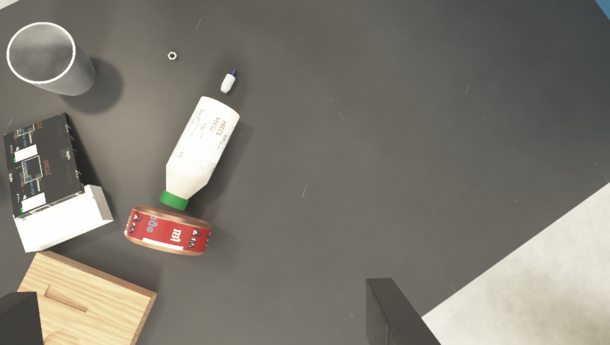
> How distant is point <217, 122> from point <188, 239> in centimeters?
13.4
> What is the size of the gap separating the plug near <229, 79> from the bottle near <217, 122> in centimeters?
2.5
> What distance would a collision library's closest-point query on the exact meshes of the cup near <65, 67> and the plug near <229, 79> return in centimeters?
15.3
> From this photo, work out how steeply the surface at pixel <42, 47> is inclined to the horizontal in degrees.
81
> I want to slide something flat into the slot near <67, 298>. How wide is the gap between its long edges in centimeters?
1.3
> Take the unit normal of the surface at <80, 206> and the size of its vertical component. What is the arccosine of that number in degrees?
0
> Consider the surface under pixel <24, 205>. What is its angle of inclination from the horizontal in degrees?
15
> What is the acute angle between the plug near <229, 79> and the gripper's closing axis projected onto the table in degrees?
64
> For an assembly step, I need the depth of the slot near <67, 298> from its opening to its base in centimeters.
0.3
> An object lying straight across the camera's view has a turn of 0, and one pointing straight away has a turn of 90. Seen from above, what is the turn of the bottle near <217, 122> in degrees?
66
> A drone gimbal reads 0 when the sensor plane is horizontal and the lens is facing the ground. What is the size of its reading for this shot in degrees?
9
